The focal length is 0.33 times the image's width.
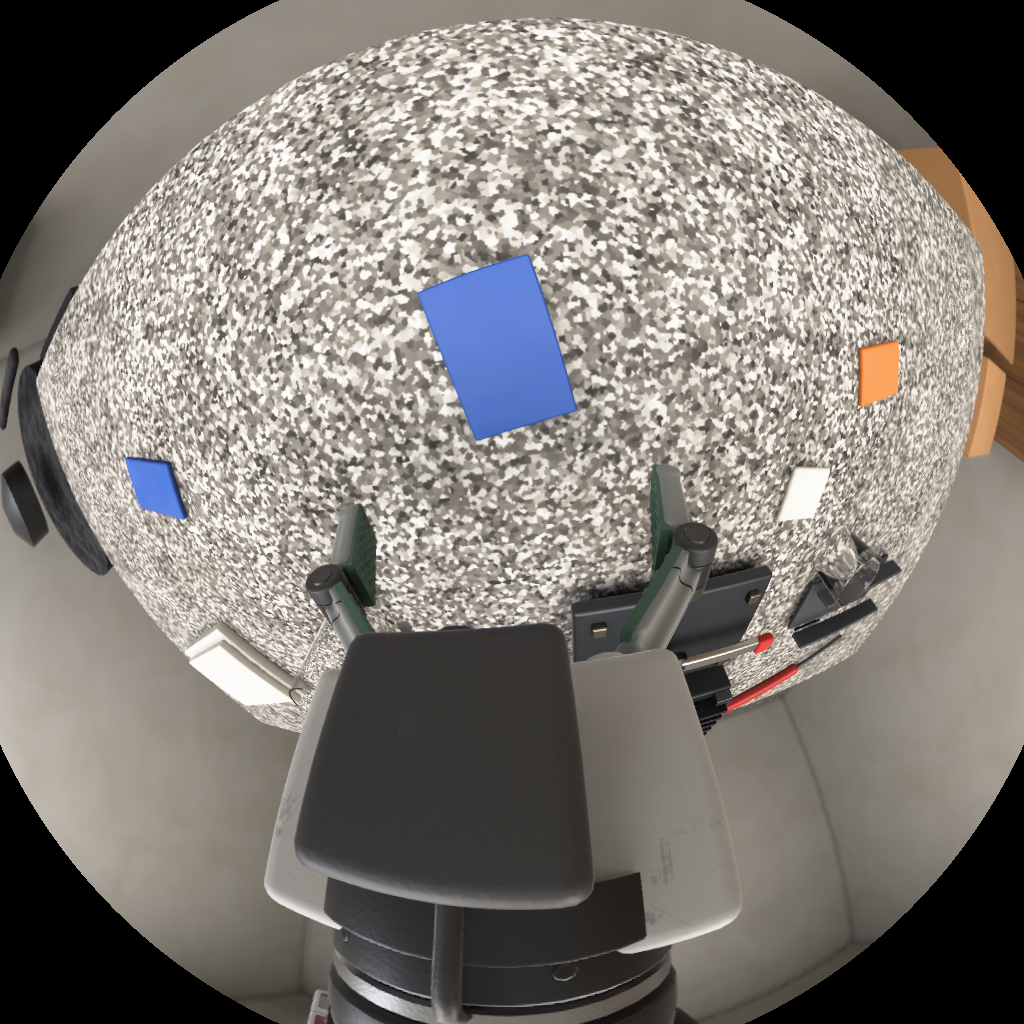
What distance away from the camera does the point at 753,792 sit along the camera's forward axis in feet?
4.713

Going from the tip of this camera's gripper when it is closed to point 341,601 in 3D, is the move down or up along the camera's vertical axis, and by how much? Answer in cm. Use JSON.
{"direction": "down", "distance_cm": 3.3}

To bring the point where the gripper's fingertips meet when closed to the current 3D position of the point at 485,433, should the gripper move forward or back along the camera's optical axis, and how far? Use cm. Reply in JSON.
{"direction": "forward", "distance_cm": 2.8}

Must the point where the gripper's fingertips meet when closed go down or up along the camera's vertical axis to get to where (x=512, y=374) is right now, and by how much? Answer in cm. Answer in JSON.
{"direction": "up", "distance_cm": 6.8}

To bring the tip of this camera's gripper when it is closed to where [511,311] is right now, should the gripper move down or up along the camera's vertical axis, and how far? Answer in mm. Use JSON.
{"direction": "up", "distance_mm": 97}

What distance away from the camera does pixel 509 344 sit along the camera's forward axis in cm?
15.9

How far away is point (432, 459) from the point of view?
0.648 ft

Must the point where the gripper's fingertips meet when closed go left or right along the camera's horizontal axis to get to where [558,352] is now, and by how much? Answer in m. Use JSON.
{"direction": "right", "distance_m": 0.027}

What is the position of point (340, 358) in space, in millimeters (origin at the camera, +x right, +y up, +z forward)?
(-97, 87, 161)

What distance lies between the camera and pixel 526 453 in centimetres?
19.6

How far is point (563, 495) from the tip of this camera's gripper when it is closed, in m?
0.065

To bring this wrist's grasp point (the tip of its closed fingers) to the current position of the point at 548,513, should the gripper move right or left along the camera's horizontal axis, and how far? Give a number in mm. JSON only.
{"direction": "right", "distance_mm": 27}

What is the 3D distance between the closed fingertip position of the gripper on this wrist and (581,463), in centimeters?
6.6

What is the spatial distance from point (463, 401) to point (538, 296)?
69 millimetres

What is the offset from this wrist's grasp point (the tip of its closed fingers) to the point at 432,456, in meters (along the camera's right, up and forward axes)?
(-0.044, 0.029, 0.038)

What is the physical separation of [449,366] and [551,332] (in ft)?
0.183

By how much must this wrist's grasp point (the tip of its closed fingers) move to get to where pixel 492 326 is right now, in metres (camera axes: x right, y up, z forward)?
(-0.007, 0.090, -0.004)

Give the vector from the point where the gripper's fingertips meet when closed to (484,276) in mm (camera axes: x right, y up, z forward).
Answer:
(-10, 113, -19)

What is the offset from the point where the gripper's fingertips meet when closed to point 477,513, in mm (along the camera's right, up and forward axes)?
(-19, -5, 61)

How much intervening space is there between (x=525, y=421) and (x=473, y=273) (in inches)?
3.36
